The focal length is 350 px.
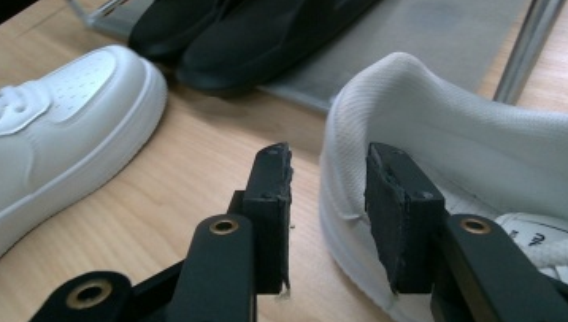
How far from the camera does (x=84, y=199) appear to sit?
271 millimetres

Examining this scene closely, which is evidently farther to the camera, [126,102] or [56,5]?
[56,5]

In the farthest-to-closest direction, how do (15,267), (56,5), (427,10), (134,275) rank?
(56,5) > (427,10) > (15,267) > (134,275)

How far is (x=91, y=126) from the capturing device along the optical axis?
0.250 meters

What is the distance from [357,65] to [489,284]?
24.5 centimetres

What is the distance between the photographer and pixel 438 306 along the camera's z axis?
0.068 m

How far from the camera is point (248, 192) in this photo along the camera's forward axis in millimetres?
79

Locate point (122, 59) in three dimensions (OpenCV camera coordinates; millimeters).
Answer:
(-124, -79, 270)

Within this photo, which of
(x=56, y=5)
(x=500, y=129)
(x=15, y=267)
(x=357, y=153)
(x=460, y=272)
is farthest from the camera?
(x=56, y=5)

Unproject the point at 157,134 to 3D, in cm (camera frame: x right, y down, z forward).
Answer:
(-10.5, -2.3, 29.4)

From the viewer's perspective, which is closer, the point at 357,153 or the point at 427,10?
the point at 357,153

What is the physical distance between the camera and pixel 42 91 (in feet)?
0.805

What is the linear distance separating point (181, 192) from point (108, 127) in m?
0.073

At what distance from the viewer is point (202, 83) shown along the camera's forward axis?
0.263 metres

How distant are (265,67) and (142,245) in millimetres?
154

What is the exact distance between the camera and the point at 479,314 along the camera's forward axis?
53mm

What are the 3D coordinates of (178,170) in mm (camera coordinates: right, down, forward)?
(-79, 7, 264)

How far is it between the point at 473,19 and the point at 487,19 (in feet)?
0.035

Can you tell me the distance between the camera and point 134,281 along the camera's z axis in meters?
0.220

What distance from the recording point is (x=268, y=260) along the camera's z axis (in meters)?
0.079

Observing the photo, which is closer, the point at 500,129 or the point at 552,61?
the point at 500,129

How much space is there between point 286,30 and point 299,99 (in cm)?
5.4

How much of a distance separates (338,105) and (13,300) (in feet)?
0.830
